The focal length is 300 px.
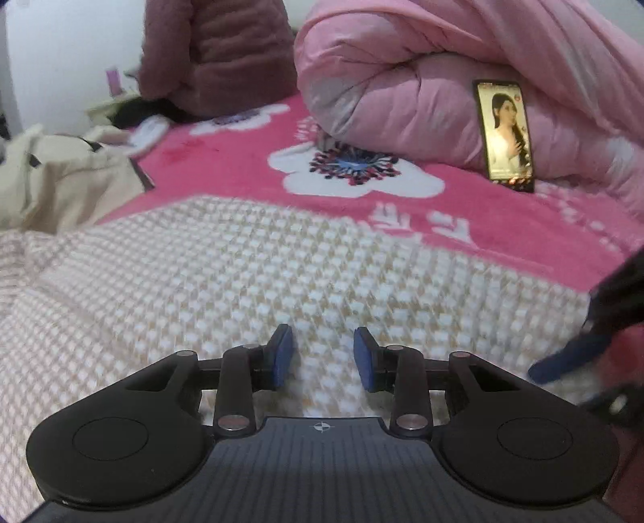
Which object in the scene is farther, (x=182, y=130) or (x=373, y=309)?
(x=182, y=130)

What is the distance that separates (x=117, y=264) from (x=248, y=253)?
119mm

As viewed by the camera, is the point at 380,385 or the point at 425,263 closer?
the point at 380,385

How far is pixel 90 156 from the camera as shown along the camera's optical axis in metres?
0.32

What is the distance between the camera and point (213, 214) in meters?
0.25

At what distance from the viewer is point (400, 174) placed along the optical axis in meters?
0.35

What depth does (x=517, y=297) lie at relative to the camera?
0.17m

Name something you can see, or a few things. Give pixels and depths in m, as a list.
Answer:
- lit smartphone (506,133): 0.315 m
- rolled pale-pink quilt (423,101): 0.316 m
- cream-and-tan houndstooth woven garment (242,282): 0.193 m

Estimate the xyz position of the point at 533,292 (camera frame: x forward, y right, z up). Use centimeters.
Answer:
(17.3, 14.7, -1.9)

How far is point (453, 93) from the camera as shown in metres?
0.31

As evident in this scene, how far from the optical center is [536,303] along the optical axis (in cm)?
16.7

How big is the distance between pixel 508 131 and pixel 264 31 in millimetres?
603

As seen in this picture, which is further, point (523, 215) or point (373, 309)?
point (523, 215)

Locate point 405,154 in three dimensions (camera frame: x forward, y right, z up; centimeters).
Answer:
(36.8, 10.8, 14.6)

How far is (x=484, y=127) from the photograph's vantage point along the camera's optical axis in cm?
32.2

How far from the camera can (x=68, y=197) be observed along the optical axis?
0.28 meters

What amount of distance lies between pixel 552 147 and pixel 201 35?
2.391ft

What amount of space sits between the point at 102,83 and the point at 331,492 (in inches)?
72.16
